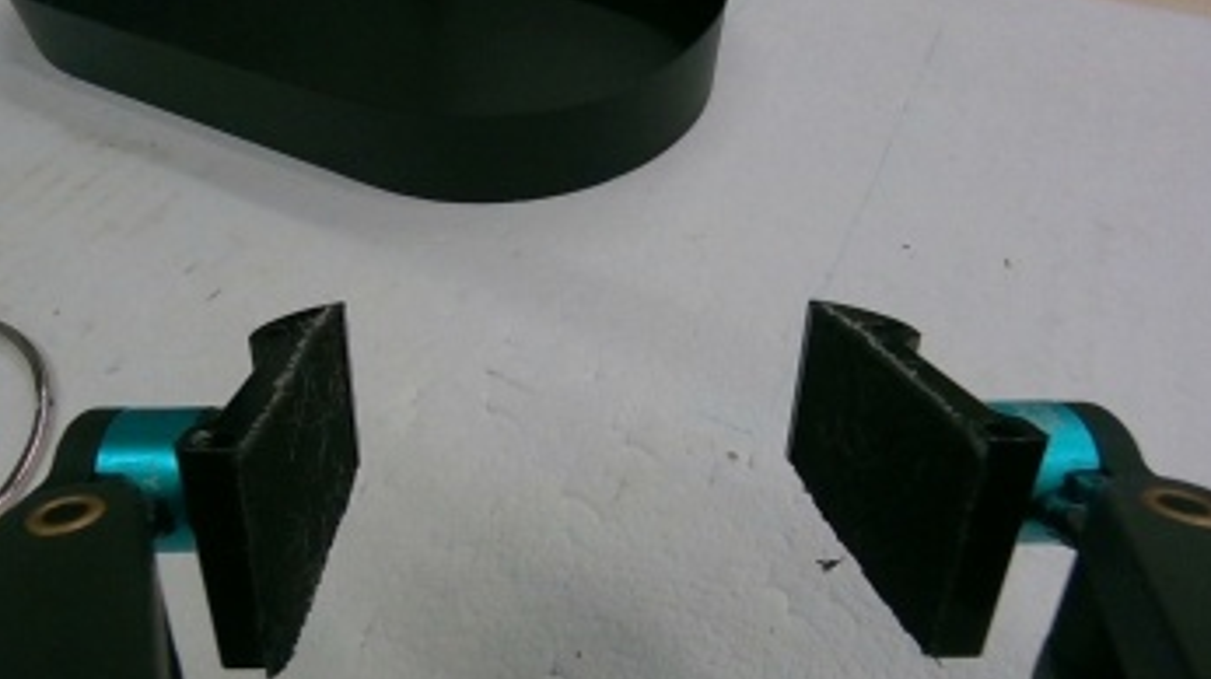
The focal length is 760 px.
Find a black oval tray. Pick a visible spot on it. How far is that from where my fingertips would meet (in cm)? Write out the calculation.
Where the fingertips would meet: at (574, 442), depth ≈ 11.2 cm
Black oval tray: at (456, 89), depth ≈ 26.8 cm
Forward = object depth - fingertip depth = 26.8 - 11.2 = 15.6 cm
Right of the fingertips ≈ -2.9 cm
Down from the fingertips ≈ -11.5 cm
Distance = √(forward² + right² + down²) = √(15.6² + (-2.9)² + (-11.5)²) = 19.6 cm
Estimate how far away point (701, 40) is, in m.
0.220
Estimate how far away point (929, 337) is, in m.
0.190
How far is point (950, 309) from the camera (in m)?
0.195
